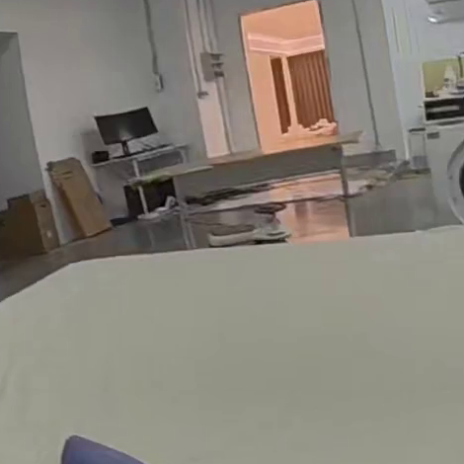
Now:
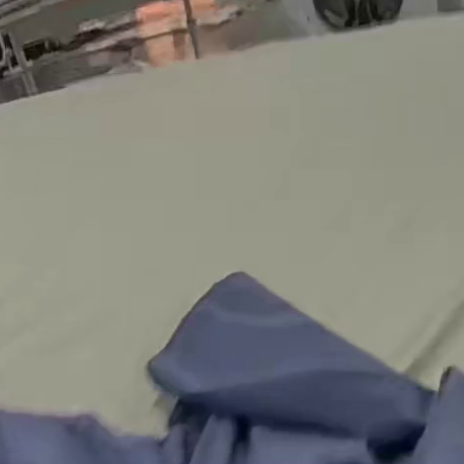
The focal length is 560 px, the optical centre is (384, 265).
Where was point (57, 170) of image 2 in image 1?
[304, 315]
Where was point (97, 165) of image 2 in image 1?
[345, 316]
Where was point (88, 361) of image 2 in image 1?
[416, 461]
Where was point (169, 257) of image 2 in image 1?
[457, 391]
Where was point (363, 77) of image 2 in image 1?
out of view
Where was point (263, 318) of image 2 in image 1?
out of view
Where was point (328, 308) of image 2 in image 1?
out of view
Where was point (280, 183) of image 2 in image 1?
out of view
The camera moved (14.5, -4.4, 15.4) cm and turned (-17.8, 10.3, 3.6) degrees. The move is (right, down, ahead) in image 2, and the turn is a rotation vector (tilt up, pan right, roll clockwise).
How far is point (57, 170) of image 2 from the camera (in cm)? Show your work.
In image 1: (304, 315)
Lens distortion: too large to triangulate
Depth: about 62.6 cm
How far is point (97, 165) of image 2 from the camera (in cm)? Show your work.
In image 1: (345, 316)
Lens distortion: too large to triangulate
Depth: about 61.2 cm
